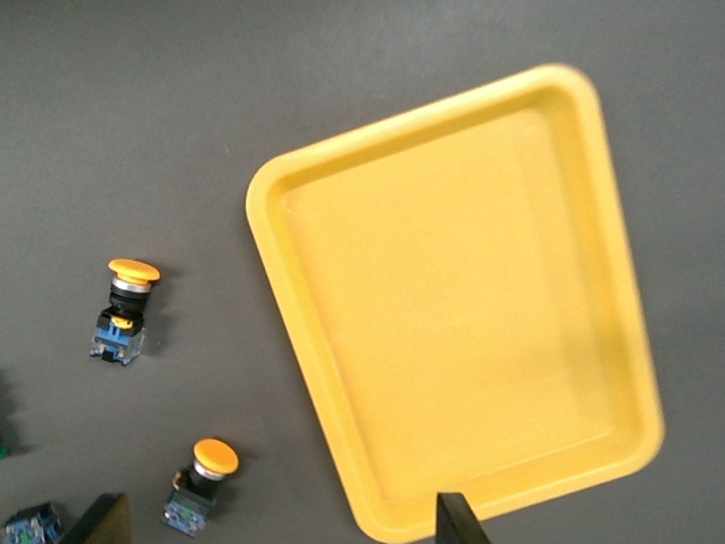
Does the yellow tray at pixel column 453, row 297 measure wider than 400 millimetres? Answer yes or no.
no
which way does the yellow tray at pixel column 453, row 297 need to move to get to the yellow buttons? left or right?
left
